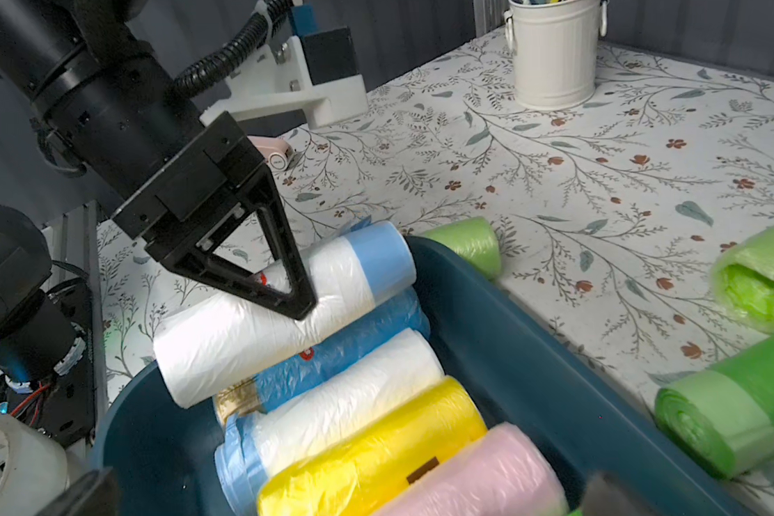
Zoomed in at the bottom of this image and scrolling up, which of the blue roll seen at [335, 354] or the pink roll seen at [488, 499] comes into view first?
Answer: The pink roll.
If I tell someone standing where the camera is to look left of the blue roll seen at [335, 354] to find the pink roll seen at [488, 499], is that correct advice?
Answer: No.
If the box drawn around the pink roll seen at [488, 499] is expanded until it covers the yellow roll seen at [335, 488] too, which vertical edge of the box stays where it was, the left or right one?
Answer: Right.
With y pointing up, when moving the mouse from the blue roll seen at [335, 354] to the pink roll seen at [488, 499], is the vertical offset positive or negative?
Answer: Negative.
